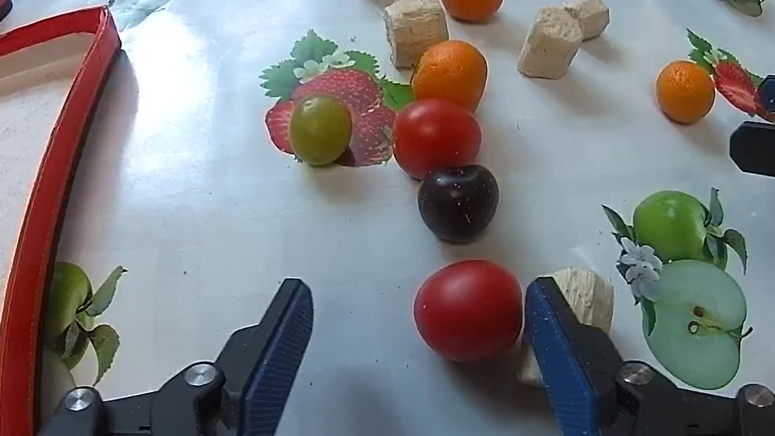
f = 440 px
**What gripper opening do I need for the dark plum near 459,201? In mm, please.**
28 mm.

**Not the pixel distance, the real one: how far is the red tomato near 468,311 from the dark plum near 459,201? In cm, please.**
4.0 cm.

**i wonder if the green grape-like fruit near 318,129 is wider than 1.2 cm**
Yes.

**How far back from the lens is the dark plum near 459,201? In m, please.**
0.145 m.

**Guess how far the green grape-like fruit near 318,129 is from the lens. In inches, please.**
6.4 in.

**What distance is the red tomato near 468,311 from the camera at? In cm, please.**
11.7 cm.

